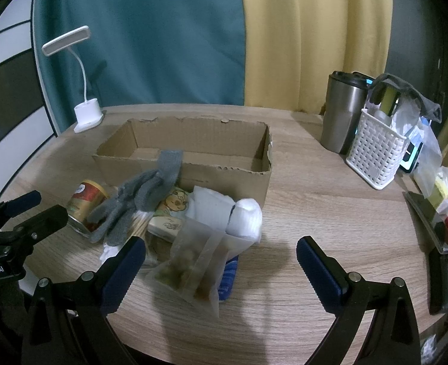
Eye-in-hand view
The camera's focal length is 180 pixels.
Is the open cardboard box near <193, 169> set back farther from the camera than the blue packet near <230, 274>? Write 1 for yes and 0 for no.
1
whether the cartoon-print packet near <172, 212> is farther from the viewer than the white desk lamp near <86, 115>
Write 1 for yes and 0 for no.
0
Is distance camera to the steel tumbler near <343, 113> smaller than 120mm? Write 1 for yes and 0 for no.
0
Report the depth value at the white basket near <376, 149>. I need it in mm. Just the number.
229
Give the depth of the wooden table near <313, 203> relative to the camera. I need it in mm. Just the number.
243
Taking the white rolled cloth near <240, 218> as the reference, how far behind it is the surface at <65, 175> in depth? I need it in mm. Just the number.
102
